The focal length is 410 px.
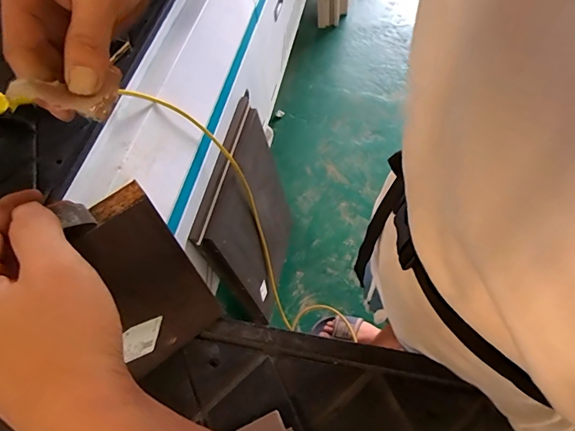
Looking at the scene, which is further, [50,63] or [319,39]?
[319,39]

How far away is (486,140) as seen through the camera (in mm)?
238

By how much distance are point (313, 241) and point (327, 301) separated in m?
0.228

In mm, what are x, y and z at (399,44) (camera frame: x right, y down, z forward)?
(533, -818, 1981)

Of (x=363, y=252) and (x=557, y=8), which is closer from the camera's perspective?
(x=557, y=8)

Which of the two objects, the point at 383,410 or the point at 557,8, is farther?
the point at 383,410

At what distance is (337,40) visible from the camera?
2.075m

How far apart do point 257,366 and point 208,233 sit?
483 mm

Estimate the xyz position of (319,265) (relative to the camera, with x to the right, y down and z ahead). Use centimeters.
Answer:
(10.9, 17.3, 143.3)

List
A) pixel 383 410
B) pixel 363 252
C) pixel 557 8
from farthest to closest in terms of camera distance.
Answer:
pixel 363 252, pixel 383 410, pixel 557 8

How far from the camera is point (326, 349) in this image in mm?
447

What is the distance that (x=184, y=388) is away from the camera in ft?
1.406

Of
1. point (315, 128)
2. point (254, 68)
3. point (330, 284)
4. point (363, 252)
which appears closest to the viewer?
point (363, 252)

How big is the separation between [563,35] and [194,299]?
0.349 metres

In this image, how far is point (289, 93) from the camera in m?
1.857

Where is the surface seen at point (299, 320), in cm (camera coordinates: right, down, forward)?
(3.7, 34.1, 133.4)

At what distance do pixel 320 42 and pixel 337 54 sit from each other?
113 mm

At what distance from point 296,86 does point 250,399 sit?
5.445ft

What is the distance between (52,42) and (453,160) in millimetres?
266

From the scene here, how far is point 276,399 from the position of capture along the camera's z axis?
424 mm

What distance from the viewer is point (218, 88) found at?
35.98 inches

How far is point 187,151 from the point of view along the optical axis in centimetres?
80.7

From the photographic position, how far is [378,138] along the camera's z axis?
1699 mm
